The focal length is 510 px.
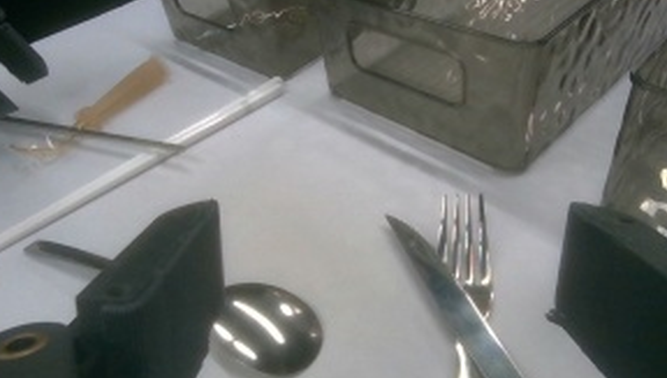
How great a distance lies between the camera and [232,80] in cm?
38.9

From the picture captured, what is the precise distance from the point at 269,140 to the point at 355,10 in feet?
0.315

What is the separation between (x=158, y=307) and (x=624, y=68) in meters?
0.329

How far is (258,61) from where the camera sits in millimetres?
378

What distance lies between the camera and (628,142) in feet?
0.659

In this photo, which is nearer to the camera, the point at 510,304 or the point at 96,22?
the point at 510,304

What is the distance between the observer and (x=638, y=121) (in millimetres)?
193

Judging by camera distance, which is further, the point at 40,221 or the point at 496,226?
the point at 40,221

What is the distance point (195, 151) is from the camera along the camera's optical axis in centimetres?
32.5

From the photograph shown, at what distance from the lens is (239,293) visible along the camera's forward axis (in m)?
0.221

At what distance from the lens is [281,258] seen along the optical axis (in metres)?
0.248

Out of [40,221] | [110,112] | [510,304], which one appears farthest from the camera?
[110,112]

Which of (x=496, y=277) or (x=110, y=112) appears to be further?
(x=110, y=112)

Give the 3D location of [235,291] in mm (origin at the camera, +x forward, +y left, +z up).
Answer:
(222, 43, -45)

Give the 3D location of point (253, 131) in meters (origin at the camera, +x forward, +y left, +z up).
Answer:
(0.334, 0.052, 0.038)

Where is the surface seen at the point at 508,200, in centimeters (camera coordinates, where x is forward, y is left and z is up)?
(25.5, -8.9, -0.6)

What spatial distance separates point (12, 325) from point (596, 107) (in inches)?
13.25

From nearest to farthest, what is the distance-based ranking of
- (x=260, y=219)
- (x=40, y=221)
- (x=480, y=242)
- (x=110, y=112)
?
(x=480, y=242), (x=260, y=219), (x=40, y=221), (x=110, y=112)

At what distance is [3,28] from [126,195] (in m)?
0.152

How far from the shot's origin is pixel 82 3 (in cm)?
96.0

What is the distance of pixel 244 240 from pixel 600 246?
0.198 meters

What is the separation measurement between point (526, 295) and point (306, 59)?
242 millimetres

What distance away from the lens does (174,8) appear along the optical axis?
422 millimetres
